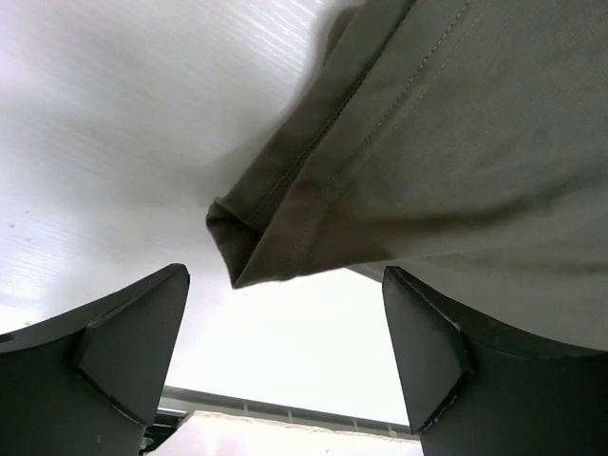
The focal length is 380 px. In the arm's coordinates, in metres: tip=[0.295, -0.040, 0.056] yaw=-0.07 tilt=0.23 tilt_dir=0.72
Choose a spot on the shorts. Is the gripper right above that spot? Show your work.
Shorts: at (427, 142)
Spot straight below the gripper: (280, 222)
Gap right in the image ≈ 0.065 m
Gap up in the image ≈ 0.033 m
Image right, in the arm's axes = (cos(yaw), sin(yaw)) = (cos(-0.07), sin(-0.07)) = (0.998, -0.070)
Image up, in the arm's axes = (-sin(yaw), cos(yaw)) = (0.070, 0.998)
Move = gap right × image right + gap up × image up = 0.065 × (0.998, -0.070) + 0.033 × (0.070, 0.998) = (0.067, 0.028) m
Target = tip + move = (0.295, -0.040) + (0.067, 0.028) = (0.362, -0.012) m
Distance to move = √(0.067² + 0.028²) = 0.073 m
Lined up (within 0.02 m)? 0.073 ≥ 0.02, so no
